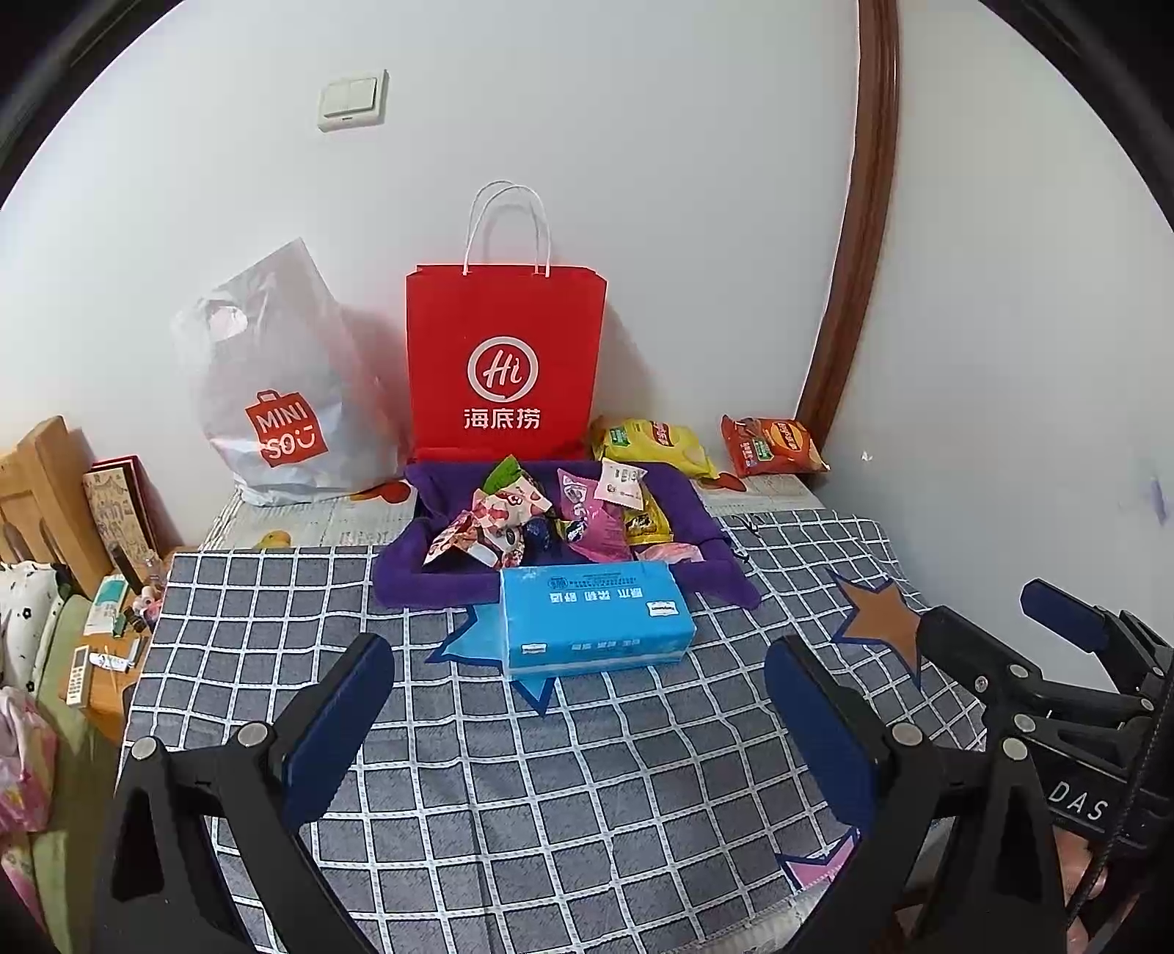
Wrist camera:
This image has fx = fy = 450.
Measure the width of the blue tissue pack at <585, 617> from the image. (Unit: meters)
Approximately 0.094 m.
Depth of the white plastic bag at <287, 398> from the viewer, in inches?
Looks like 16.6 in.
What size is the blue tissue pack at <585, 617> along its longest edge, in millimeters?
Around 154 mm long.
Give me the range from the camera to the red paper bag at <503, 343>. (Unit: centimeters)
About 49.8 cm from the camera.
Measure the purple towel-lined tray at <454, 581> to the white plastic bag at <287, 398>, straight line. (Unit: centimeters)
I get 28.9 cm.
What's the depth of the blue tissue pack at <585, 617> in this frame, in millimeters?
About 354 mm from the camera.
